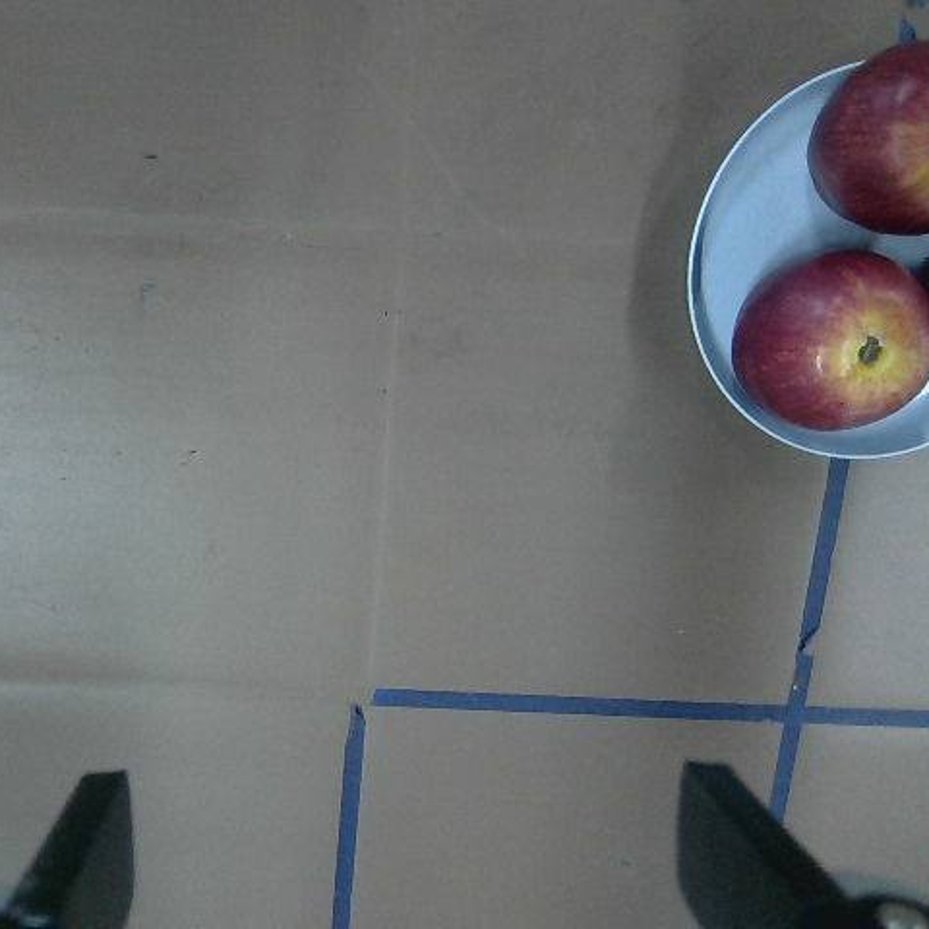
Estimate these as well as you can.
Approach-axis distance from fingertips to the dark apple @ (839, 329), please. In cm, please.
That'd be 22.2 cm.
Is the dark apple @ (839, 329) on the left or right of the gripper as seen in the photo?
My answer: right.
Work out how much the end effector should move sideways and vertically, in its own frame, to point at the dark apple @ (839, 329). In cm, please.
Shift 19.9 cm to the right and 9.5 cm up.
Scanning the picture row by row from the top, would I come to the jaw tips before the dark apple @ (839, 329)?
No.
